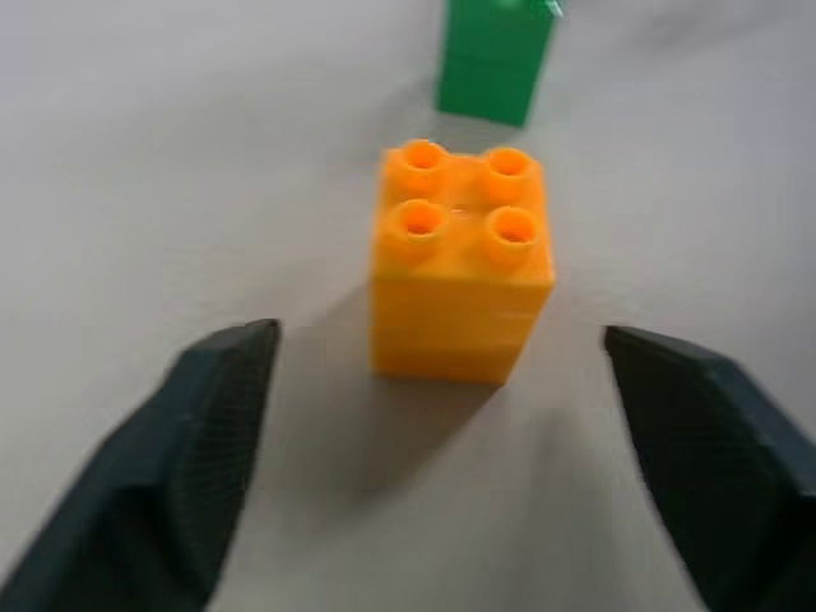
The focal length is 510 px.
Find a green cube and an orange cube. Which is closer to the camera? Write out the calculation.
Green cube: pixel (496, 58), depth: about 15.1 cm
Orange cube: pixel (462, 262), depth: about 8.7 cm
Depths: 8.7 < 15.1
Closer to the camera: orange cube
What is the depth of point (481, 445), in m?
0.104
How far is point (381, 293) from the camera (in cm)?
9.1
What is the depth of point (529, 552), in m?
0.090
